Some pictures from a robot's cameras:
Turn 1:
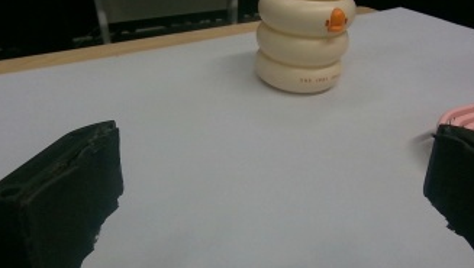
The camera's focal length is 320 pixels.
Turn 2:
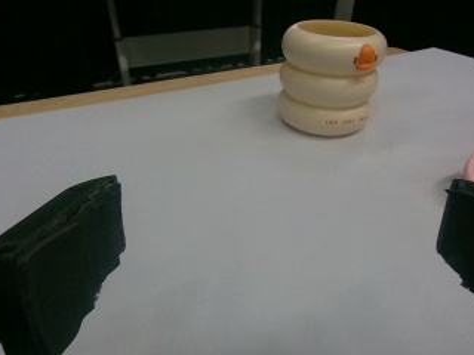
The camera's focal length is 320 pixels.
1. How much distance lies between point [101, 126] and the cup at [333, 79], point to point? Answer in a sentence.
The distance is about 24.7 cm.
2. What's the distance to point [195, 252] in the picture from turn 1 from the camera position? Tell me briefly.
Looks like 19.2 cm.
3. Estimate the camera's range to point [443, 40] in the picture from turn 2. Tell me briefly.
Looks like 107.9 cm.
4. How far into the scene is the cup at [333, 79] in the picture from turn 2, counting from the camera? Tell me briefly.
29.8 cm, roughly.
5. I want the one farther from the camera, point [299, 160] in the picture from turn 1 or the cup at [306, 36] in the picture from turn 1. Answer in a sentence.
The farther one is the cup at [306, 36] in the picture from turn 1.
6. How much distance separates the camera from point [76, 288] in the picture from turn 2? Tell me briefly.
About 6.9 cm.
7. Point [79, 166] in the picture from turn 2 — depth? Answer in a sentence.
It's about 29.2 cm away.
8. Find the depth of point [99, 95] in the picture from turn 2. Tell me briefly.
47.6 cm or so.
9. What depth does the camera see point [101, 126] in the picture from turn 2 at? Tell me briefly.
Somewhere near 35.4 cm.
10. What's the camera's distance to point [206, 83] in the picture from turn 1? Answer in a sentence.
It's about 36.2 cm away.
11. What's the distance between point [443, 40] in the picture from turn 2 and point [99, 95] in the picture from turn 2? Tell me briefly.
About 115.3 cm.
